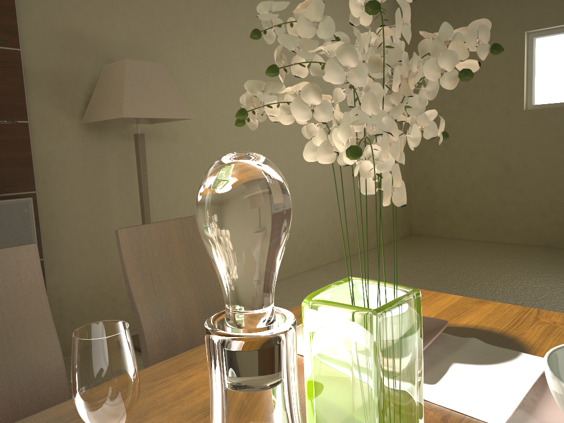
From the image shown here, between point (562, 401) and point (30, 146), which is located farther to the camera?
point (30, 146)

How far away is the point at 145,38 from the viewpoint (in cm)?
341

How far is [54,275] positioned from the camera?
3020 millimetres

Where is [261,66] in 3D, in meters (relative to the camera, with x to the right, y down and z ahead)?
(-0.18, -1.27, 4.27)

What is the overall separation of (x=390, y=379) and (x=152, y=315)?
1.00 m

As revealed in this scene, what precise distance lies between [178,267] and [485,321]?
90cm

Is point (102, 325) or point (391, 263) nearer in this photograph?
point (102, 325)

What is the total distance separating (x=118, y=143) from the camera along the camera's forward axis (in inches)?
130

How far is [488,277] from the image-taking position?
4.39 meters

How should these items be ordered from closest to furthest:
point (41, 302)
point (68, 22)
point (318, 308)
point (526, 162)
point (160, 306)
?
1. point (318, 308)
2. point (41, 302)
3. point (160, 306)
4. point (68, 22)
5. point (526, 162)

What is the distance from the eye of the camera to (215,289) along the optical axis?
5.30ft

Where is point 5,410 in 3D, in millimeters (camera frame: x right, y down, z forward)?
(-626, 451, 1107)

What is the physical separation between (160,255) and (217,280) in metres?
0.23

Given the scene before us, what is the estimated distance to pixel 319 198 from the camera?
4.98 m

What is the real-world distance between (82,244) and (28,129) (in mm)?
780

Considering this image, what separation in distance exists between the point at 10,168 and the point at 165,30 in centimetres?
149

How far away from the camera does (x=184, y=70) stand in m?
3.67

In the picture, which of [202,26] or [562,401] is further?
[202,26]

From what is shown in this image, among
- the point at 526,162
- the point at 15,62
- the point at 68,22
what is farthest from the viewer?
the point at 526,162

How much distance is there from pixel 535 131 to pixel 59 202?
16.0ft

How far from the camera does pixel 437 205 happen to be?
627cm

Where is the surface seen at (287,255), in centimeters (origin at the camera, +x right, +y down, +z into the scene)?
(5, 42, 465)

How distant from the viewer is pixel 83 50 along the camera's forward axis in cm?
308
